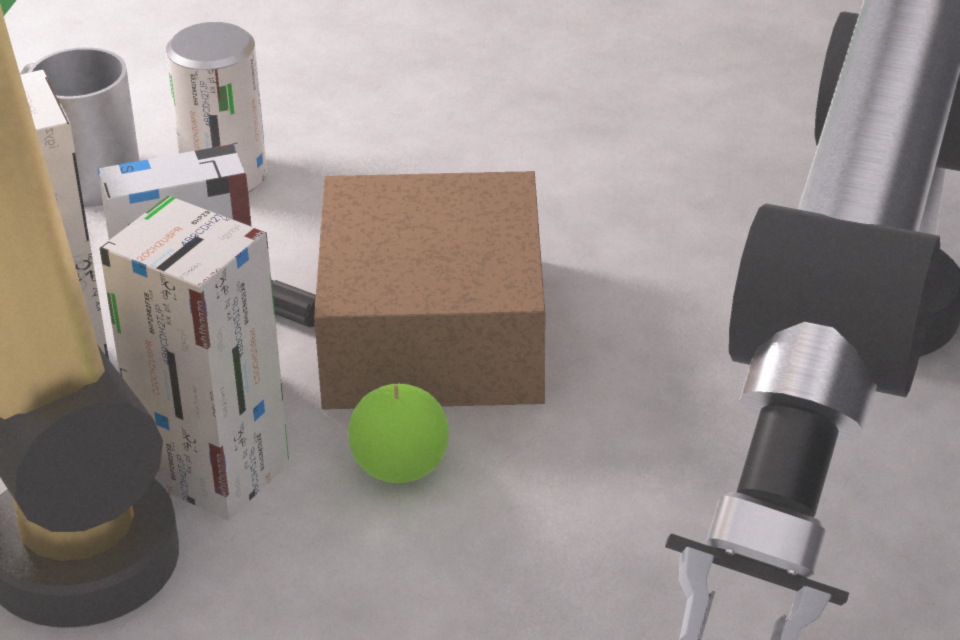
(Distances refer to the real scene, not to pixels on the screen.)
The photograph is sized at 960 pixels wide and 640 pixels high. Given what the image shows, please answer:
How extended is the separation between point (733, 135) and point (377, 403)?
1.568ft

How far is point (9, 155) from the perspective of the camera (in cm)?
102.2

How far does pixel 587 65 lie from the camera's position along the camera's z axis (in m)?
1.700

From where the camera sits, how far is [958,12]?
48.81 inches

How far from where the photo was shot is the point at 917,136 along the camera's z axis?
1161mm

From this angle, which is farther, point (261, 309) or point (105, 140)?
point (105, 140)

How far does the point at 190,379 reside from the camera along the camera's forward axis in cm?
121.0

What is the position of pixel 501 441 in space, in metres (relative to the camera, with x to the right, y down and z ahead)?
(0.014, 0.080, 1.326)

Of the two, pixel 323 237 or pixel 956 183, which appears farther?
pixel 956 183

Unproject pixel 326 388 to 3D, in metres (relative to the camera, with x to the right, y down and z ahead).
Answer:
(-0.102, 0.045, 1.342)

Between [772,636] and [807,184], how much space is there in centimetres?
26.2

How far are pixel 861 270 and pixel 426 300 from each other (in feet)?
1.121

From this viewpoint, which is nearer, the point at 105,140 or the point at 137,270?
the point at 137,270

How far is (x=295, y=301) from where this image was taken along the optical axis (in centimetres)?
141.4

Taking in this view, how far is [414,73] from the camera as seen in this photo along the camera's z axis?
5.557 feet

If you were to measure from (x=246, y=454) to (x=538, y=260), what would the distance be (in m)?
0.239

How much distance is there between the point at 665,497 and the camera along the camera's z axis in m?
1.281
